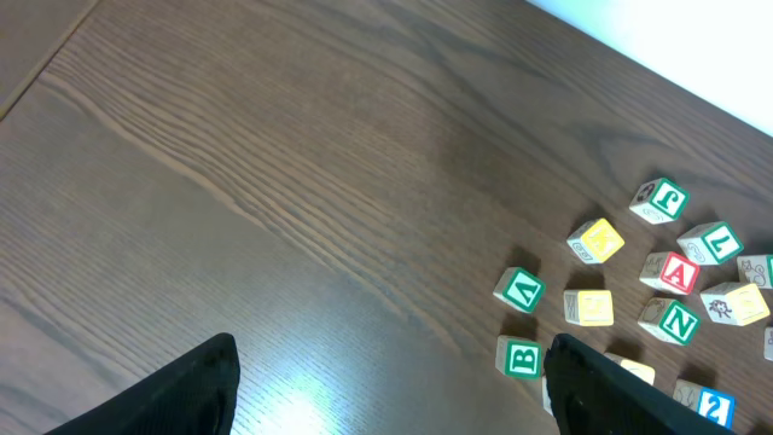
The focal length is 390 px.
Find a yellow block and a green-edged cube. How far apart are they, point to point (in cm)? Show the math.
Yellow block: pixel (602, 239), depth ~ 35.2 cm
Green-edged cube: pixel (519, 289), depth ~ 34.5 cm
Offset in the image plane ~ 8.8 cm
Depth offset = 35.2 - 34.5 = 0.7 cm
Total distance = sqrt(offset in the image plane**2 + depth offset**2) = sqrt(8.8**2 + 0.7**2) = 8.8 cm
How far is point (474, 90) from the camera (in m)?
0.404
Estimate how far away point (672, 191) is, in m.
0.358
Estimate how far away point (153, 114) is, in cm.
40.0
